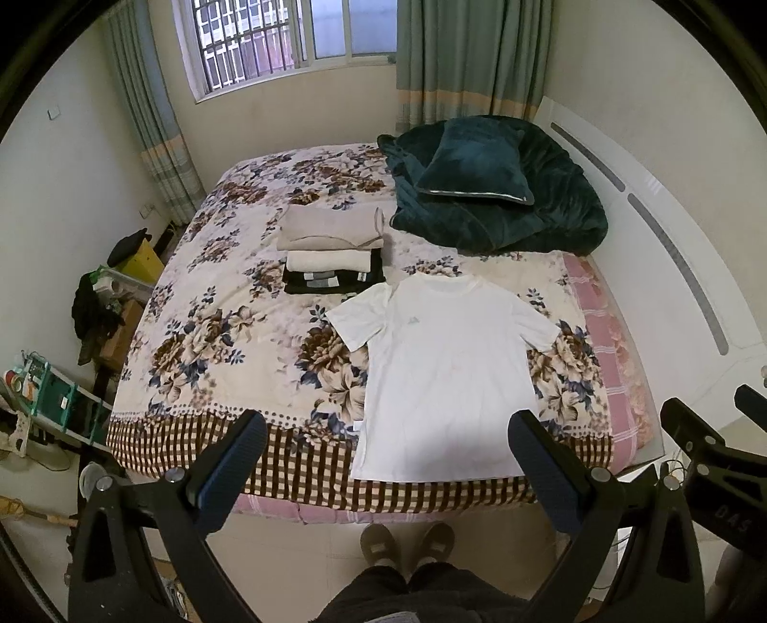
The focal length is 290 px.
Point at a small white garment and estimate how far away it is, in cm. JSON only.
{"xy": [355, 260], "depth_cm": 69.1}
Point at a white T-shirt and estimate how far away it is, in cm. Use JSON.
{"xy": [448, 373], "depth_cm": 62.1}
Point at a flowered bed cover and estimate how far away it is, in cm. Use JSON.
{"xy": [222, 342], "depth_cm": 66.8}
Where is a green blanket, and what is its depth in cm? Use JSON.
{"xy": [565, 217], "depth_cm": 74.3}
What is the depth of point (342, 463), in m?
0.522
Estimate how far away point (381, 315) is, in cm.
70.7
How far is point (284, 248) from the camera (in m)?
0.668
